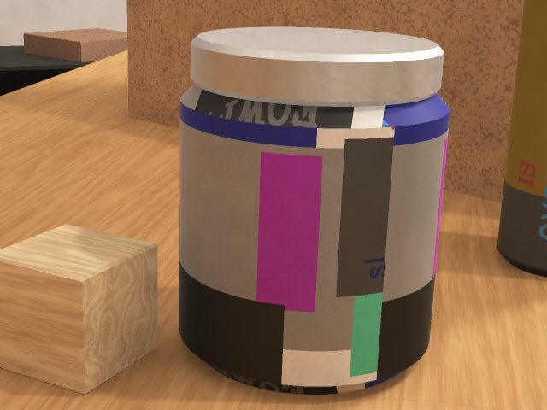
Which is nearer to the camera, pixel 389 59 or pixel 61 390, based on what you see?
pixel 389 59

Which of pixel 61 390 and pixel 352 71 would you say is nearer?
pixel 352 71

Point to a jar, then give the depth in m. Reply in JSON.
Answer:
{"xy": [310, 205], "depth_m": 0.257}

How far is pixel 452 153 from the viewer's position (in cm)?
51.1

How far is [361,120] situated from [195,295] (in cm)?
7.9

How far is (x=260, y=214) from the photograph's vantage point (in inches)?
10.29

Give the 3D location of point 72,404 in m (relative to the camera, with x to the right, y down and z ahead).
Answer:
(-0.061, 0.060, 0.271)

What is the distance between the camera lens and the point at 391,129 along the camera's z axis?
0.840ft

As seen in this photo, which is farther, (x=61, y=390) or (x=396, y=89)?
(x=61, y=390)

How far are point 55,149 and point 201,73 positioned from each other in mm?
336

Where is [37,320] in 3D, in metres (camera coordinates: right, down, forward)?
(-0.073, 0.036, 0.277)

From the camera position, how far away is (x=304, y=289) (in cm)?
26.5

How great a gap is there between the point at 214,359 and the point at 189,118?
0.249 ft

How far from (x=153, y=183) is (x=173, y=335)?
20.5cm

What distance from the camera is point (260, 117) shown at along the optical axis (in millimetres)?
255

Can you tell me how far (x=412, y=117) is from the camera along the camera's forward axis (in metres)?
0.26

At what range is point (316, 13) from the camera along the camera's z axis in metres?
0.56

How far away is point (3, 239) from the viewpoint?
0.41 m
